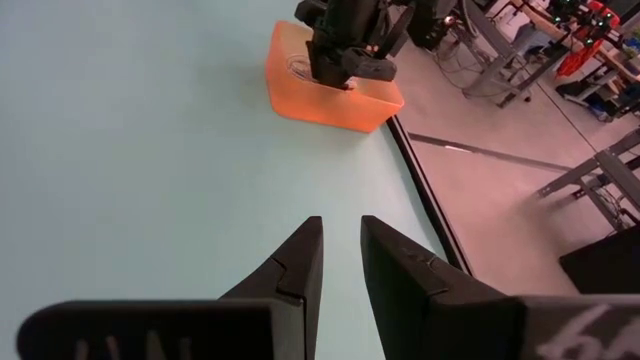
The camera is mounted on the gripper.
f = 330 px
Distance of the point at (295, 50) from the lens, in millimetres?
465 millimetres
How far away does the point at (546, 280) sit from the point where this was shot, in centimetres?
190.6 centimetres
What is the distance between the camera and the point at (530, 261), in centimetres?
195.3 centimetres
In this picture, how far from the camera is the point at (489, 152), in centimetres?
256.8 centimetres
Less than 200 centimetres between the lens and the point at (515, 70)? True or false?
false
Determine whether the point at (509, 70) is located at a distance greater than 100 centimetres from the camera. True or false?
true
